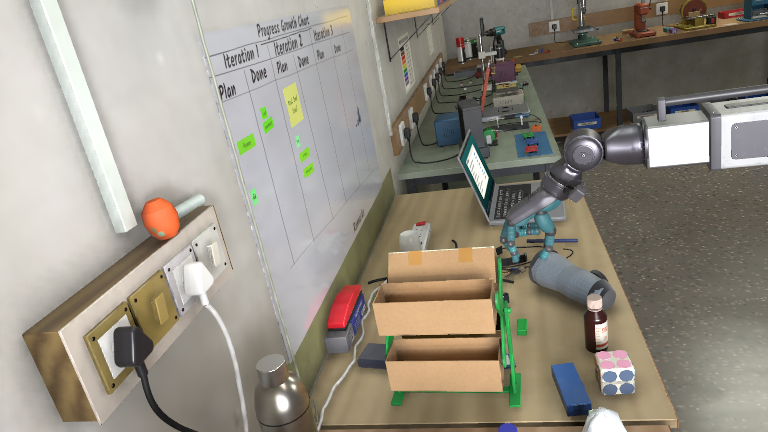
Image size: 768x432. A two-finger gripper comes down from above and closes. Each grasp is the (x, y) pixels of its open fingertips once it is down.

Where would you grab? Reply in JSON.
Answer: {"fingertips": [[591, 376], [637, 373]]}

